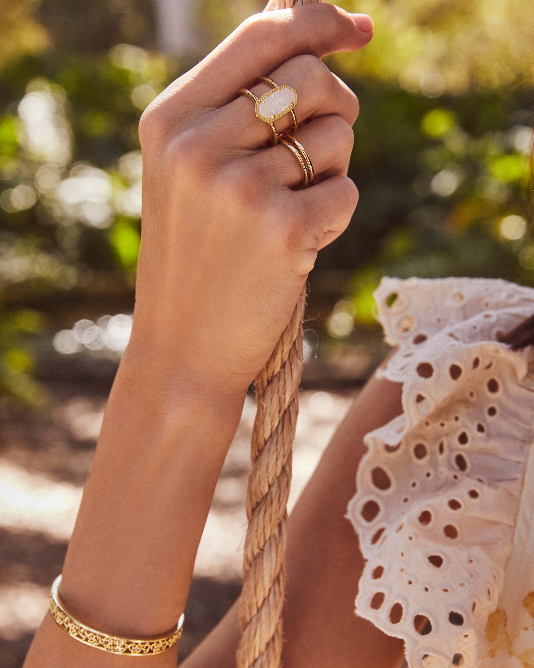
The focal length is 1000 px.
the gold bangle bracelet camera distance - 0.48 meters
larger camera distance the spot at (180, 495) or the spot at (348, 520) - the spot at (348, 520)
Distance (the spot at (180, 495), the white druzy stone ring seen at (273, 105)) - 0.19 meters
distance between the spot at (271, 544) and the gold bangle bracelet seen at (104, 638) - 0.09 meters
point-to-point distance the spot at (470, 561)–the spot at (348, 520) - 0.09 meters
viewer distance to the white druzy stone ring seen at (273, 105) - 0.44 meters
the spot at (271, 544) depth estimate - 0.48 meters
